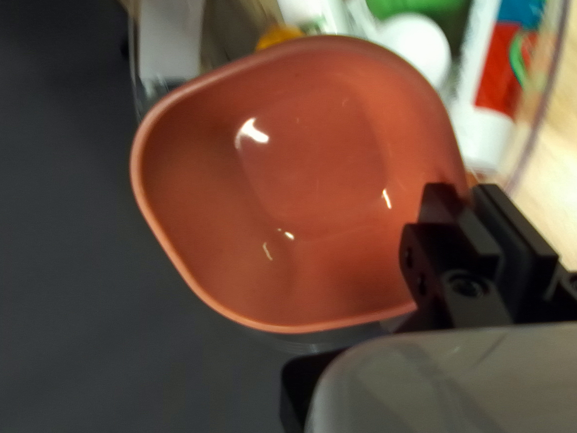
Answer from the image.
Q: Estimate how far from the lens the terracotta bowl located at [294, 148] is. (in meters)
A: 0.186 m.
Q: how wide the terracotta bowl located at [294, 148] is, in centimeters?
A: 9.3 cm.
